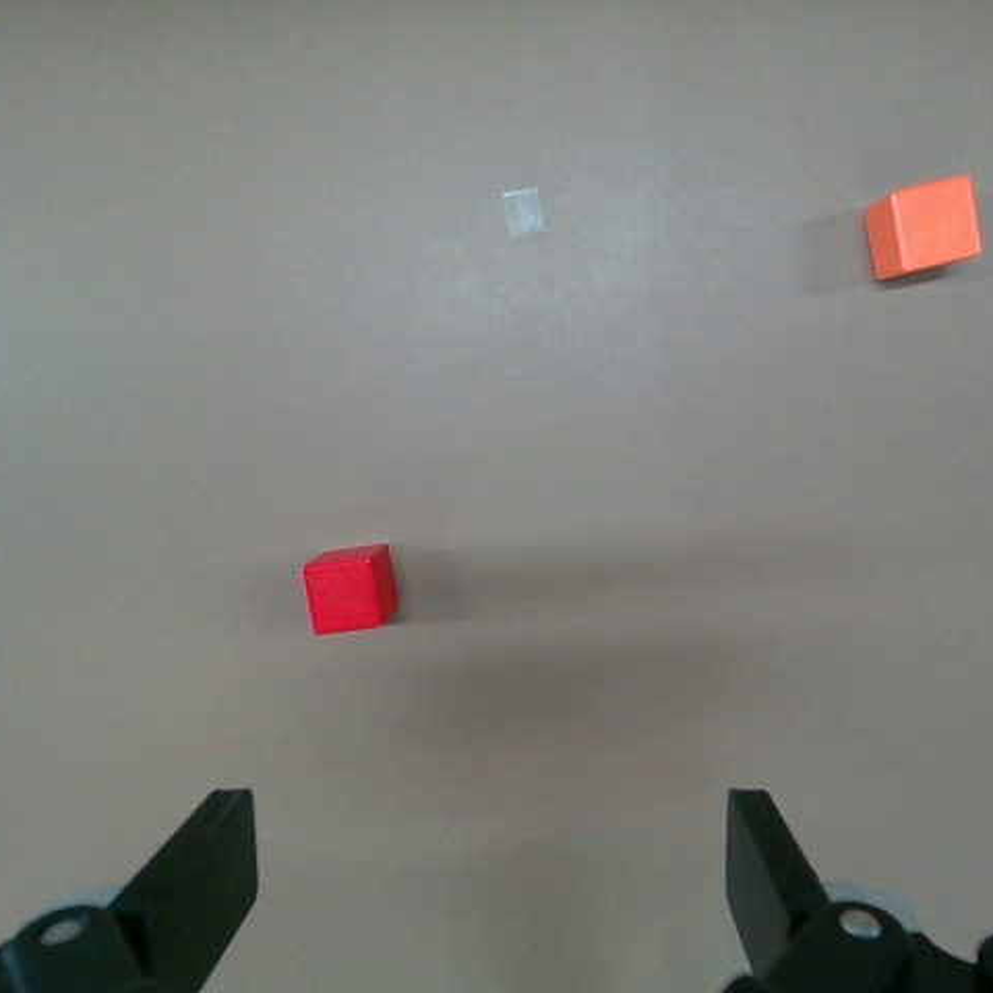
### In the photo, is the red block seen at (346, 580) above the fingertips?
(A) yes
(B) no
(A)

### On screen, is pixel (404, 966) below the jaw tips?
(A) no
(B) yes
(B)

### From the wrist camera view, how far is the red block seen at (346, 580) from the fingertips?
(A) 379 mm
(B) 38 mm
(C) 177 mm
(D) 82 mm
(A)

